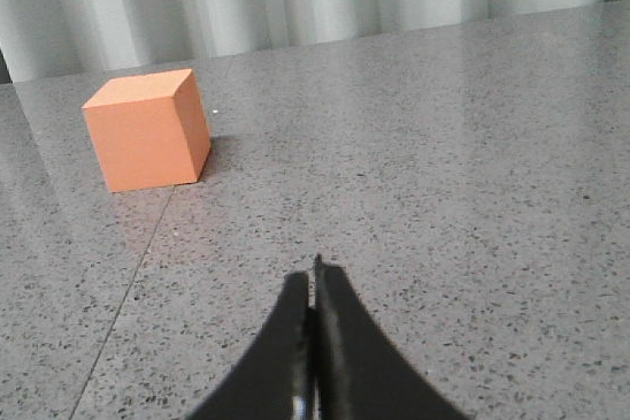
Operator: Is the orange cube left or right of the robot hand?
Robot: left
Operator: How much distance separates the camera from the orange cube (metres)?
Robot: 0.363 m
